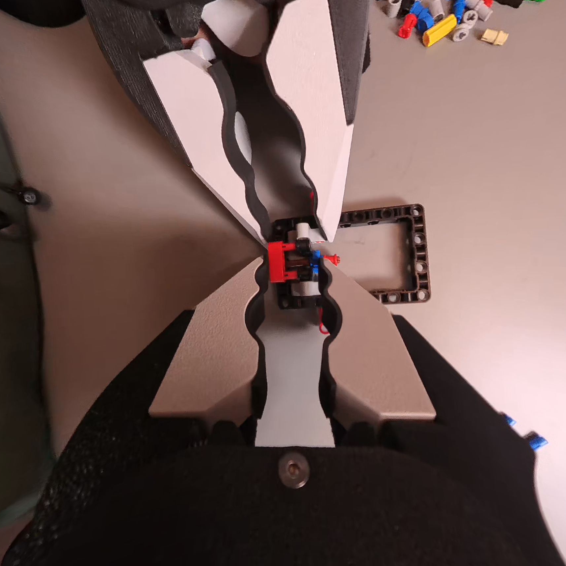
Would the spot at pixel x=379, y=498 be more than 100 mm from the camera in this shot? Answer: No.
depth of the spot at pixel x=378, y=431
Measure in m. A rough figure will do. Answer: Roughly 0.06 m.
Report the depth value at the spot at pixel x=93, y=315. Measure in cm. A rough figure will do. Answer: Roughly 20 cm.
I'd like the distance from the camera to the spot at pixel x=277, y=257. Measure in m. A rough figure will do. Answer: Roughly 0.15 m.
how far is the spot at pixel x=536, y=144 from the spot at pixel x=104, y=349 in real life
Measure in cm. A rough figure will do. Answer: Roughly 31 cm.
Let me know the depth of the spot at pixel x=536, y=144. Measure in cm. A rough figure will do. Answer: Roughly 14 cm.
